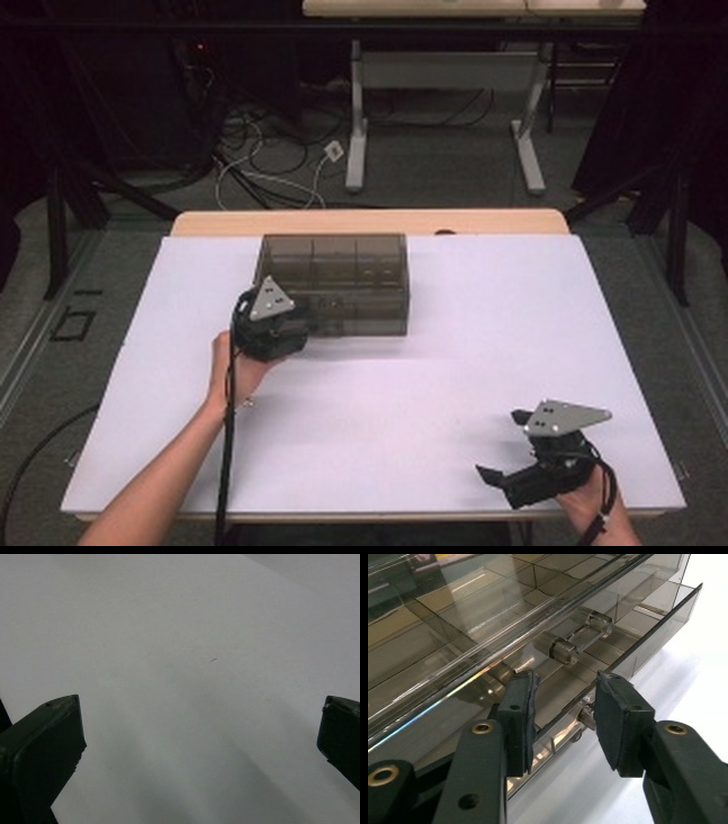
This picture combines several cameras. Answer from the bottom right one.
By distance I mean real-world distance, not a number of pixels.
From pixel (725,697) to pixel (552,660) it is 6 inches.
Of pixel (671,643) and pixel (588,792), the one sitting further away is pixel (671,643).
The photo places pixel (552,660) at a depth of 4 inches.
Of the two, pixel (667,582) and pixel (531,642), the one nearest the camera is pixel (531,642).
